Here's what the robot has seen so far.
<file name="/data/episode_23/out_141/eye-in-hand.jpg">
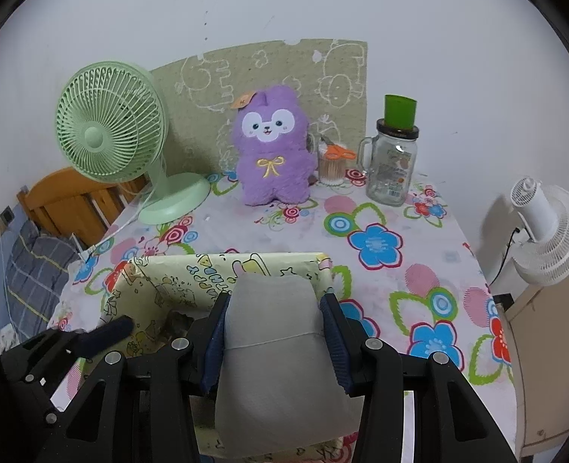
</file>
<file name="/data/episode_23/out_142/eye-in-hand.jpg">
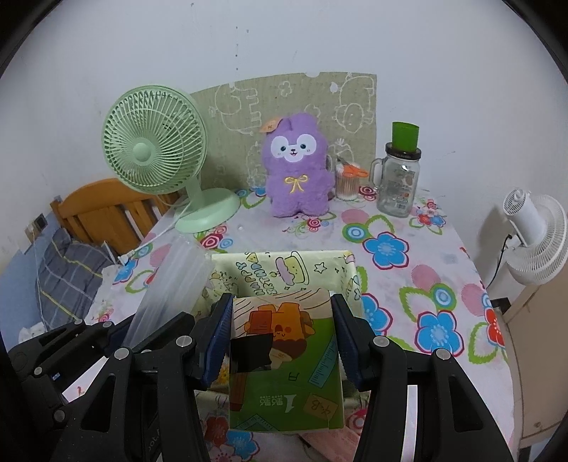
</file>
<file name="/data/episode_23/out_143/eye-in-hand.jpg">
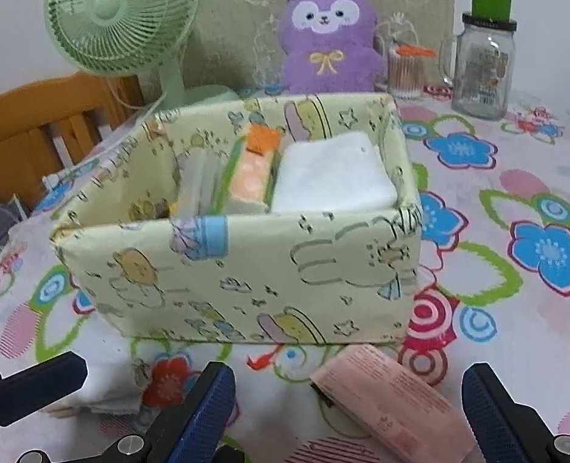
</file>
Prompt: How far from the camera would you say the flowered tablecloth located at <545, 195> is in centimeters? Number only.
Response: 29.6

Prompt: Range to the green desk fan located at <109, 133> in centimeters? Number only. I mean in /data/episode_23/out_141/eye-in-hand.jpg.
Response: 23.7

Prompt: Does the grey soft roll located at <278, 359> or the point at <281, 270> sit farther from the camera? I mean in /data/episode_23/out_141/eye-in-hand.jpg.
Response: point at <281, 270>

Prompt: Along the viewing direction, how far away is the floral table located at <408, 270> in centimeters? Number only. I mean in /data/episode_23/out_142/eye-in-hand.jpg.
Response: 30.4

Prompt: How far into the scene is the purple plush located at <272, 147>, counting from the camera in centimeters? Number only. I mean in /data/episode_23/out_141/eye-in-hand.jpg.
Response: 36.2

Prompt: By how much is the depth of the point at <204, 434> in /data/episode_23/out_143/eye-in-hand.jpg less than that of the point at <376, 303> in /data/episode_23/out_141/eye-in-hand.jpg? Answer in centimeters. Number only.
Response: 16.1

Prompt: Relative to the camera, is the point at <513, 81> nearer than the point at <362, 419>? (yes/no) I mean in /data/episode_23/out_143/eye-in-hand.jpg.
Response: No.

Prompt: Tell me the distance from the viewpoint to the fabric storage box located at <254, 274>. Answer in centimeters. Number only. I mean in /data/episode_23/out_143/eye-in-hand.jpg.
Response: 17.3

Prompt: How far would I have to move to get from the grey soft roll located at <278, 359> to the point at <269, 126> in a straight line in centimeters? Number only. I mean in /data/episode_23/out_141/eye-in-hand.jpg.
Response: 35.8

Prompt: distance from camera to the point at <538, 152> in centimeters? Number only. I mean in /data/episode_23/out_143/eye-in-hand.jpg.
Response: 36.0

